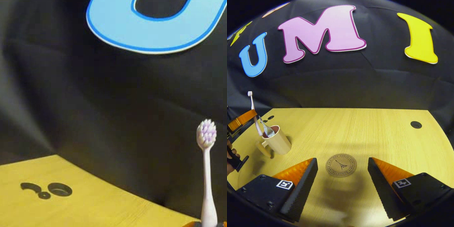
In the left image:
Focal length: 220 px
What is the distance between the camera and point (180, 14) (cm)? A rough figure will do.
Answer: 34
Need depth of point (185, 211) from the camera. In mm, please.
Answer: 412
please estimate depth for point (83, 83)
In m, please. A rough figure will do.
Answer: 0.46
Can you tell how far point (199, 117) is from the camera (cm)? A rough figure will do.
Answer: 35
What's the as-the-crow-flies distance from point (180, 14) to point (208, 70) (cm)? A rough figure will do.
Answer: 13
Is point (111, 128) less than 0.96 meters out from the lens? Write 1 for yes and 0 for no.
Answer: 1
